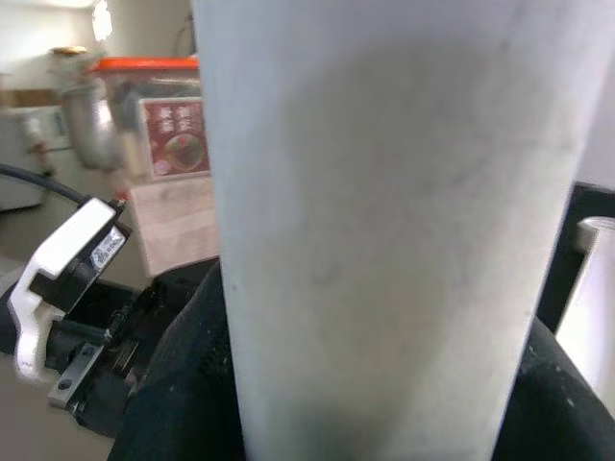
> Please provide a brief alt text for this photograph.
Large pale tapered object close to the camera
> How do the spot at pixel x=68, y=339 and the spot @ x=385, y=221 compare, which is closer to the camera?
The spot @ x=385, y=221 is the nearer one.
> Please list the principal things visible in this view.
Pale tapered object, black gripper parts, labelled container, cable
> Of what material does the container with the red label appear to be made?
It appears to be made of clear plastic.
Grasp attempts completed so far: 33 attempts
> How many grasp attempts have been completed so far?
33 attempts
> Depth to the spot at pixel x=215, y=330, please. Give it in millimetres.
Around 64 mm.
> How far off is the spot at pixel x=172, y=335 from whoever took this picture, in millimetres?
It's about 64 mm away.
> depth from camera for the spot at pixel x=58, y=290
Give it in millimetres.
I'd say 167 mm.
